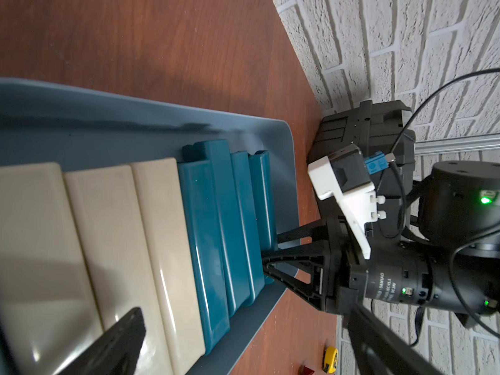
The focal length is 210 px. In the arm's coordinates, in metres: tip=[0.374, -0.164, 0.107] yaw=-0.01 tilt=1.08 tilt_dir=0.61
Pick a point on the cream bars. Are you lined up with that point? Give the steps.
Cream bars: at (83, 227)
Spot straight below the gripper: (171, 284)
Gap right in the picture ≈ -0.046 m
Gap up in the picture ≈ 0.036 m
Picture right, in the arm's axes = (cos(yaw), sin(yaw)) = (cos(-0.01), sin(-0.01)) = (1.000, -0.010)
Picture up, in the arm's axes = (-sin(yaw), cos(yaw)) = (0.010, 1.000)
Move = gap right * picture right + gap up * picture up = -0.046 * (1.000, -0.010) + 0.036 * (0.010, 1.000) = (-0.046, 0.036) m
Target = tip + move = (0.374, -0.164) + (-0.046, 0.036) = (0.328, -0.128) m
Length of the move = sqrt((-0.046)^2 + 0.036^2) = 0.058 m
Lined up (within 0.02 m)? 0.058 >= 0.02, so no
